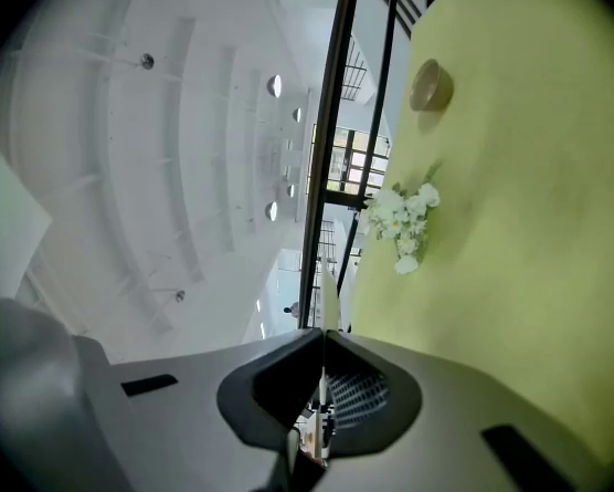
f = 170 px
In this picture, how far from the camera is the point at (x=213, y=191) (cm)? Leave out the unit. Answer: 378.2
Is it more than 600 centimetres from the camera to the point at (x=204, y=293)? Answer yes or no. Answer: No.
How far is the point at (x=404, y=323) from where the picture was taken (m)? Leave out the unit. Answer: 0.298
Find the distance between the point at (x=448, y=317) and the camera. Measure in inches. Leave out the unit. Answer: 7.2
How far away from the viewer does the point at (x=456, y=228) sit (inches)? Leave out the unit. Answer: 7.7
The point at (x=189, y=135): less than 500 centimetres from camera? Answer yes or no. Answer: Yes.
